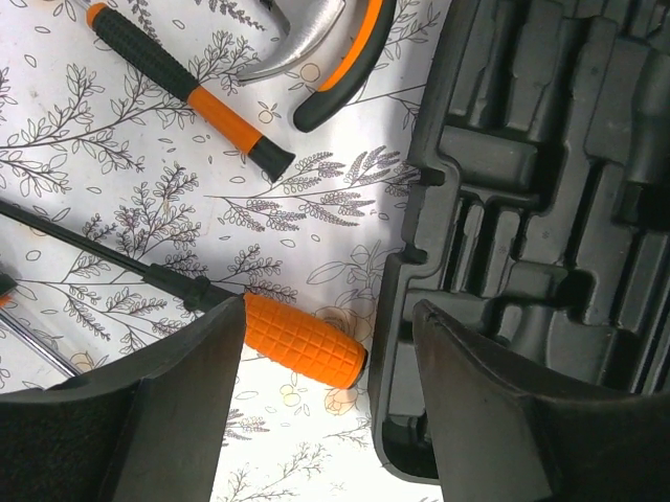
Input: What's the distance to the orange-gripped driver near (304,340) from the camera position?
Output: 17.7 centimetres
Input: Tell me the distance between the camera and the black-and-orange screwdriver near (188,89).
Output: 16.1 centimetres
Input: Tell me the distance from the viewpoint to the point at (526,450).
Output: 6.3 centimetres
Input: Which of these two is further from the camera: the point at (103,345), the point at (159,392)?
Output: the point at (103,345)
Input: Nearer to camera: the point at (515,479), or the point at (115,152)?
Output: the point at (515,479)
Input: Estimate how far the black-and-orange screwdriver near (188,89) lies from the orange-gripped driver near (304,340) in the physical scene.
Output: 11.4 centimetres
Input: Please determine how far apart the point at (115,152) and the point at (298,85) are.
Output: 8.3 centimetres
